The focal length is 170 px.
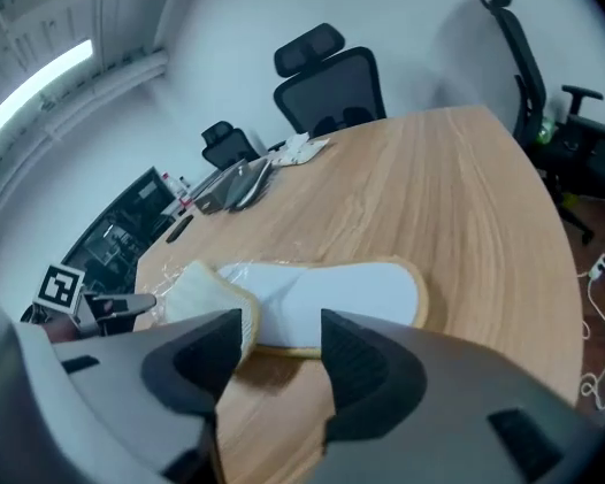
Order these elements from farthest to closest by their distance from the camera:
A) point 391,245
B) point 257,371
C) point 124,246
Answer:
point 124,246 → point 391,245 → point 257,371

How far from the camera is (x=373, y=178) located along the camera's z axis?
0.839 ft

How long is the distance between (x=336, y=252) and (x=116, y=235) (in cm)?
310.0

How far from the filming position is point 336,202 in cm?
25.7

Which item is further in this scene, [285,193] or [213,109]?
[213,109]

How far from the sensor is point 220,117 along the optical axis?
161.7 cm

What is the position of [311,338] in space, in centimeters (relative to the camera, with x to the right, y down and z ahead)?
(0.8, 7.8, 13.3)

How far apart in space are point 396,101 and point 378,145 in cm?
99.5

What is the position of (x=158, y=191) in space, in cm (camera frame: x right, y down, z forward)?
(-221.4, -76.7, 206.9)

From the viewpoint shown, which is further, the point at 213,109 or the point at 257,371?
the point at 213,109

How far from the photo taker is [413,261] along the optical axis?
0.478 feet

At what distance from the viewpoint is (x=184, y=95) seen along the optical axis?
1.479 meters

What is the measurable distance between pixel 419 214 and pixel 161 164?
9.992 feet

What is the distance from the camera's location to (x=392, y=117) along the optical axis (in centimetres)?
40.5

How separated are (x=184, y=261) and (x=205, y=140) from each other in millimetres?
1538

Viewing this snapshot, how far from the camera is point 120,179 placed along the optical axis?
1.541 metres

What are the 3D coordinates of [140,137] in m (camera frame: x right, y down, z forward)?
(-2.296, -1.507, 1.604)

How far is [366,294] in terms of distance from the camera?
0.140m

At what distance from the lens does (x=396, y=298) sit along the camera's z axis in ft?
0.415

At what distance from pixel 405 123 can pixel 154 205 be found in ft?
10.065

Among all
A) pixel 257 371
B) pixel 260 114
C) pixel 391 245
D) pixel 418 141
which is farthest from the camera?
pixel 260 114

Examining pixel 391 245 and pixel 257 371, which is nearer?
pixel 257 371

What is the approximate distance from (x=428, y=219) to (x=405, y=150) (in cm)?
18.3
